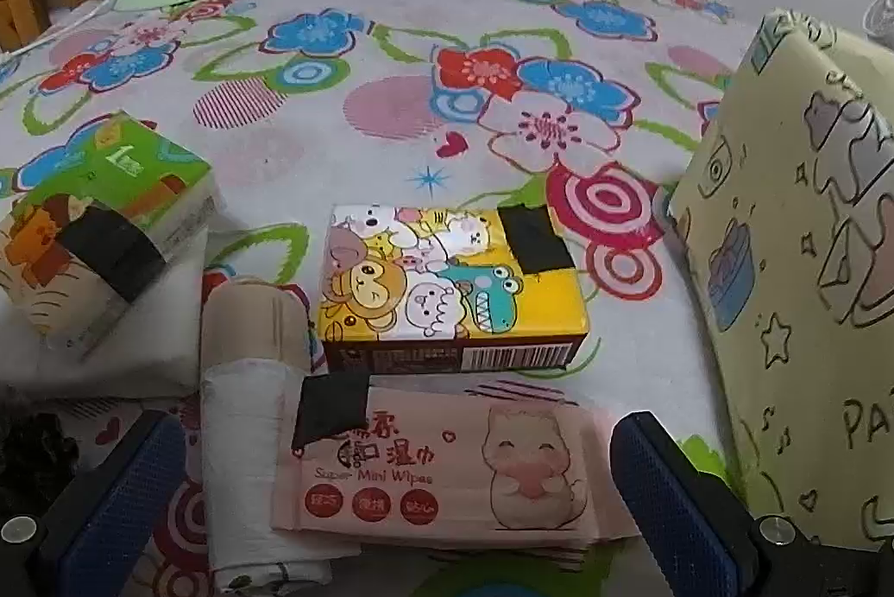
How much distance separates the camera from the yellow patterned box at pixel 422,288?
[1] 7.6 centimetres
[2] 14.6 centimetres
2
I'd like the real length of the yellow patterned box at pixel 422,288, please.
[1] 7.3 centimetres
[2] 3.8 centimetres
1
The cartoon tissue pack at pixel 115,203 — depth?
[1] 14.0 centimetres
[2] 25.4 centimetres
1
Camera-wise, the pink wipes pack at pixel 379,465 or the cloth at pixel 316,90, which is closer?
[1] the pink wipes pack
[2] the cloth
1
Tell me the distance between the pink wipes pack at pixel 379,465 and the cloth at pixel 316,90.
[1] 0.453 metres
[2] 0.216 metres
2
